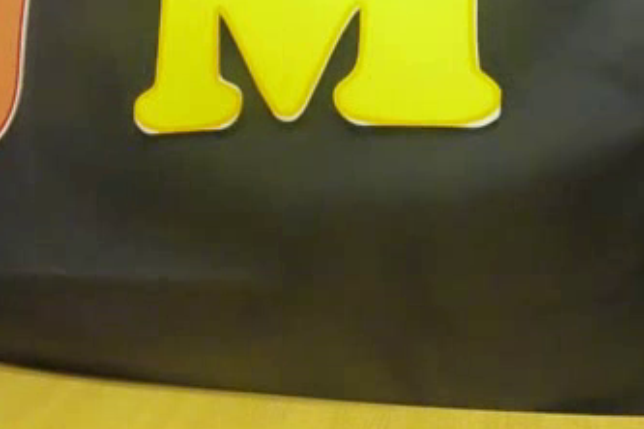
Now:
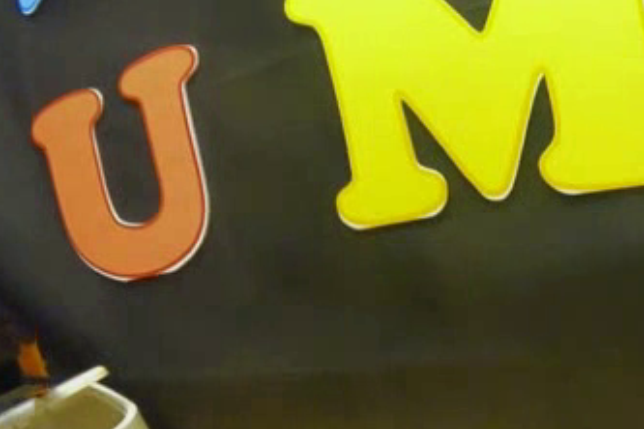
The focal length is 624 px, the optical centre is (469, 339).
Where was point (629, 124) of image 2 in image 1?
[430, 67]
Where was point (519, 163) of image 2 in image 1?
[315, 89]
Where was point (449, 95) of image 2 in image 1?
[266, 16]
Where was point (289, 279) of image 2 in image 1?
[76, 180]
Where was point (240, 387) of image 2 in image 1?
[15, 293]
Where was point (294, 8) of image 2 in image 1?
out of view
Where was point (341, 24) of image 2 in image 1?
out of view
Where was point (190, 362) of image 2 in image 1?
out of view
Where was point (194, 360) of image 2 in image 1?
out of view
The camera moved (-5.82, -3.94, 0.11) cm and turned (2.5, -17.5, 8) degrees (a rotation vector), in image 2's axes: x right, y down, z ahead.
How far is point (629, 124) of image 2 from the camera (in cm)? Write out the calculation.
In image 1: (430, 67)
Lens distortion: too large to triangulate
Depth: about 51.5 cm
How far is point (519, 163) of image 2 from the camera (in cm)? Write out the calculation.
In image 1: (315, 89)
Lens distortion: too large to triangulate
Depth: about 55.8 cm
